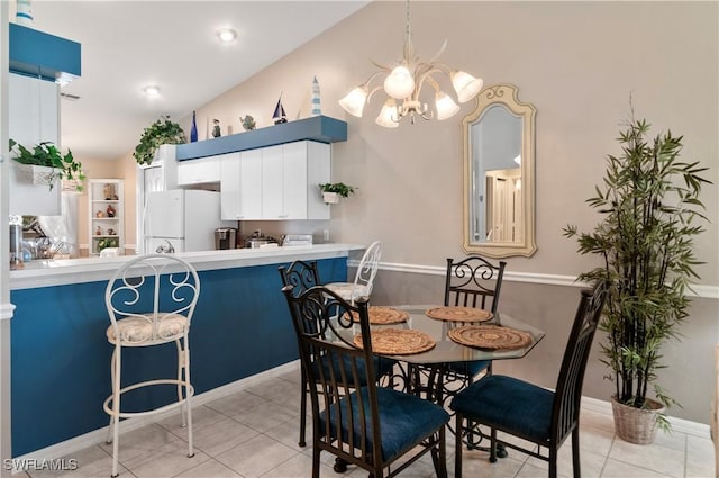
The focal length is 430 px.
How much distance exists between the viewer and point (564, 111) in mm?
2963

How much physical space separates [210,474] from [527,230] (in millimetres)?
2553

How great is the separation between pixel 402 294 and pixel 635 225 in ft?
6.51

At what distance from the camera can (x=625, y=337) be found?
2.49 m

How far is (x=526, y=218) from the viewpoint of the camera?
3.14 metres

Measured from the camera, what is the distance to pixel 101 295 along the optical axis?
95.8 inches

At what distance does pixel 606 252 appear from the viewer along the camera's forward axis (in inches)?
102

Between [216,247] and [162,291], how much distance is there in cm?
239

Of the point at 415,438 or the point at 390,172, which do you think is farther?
the point at 390,172

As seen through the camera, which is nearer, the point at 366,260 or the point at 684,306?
the point at 684,306

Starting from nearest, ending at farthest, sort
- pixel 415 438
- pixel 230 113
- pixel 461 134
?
pixel 415 438 → pixel 461 134 → pixel 230 113

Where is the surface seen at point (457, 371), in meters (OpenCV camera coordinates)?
(0.59, 0.79, 2.54)

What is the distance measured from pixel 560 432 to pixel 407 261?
2.20 meters

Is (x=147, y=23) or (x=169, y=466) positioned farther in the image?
(x=147, y=23)

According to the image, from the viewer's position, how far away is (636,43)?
106 inches

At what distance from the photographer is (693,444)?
96.7 inches

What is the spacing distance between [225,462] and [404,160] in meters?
2.69

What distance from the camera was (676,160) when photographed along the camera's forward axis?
102 inches

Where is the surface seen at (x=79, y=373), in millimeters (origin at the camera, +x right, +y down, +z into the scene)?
(-1563, 752, 2371)

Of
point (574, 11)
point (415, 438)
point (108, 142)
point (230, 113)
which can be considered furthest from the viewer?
point (108, 142)

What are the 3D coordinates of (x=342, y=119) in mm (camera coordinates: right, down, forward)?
(-174, -1191, 4254)

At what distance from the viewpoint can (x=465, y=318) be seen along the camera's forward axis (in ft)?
7.87

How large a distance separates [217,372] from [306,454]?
105cm
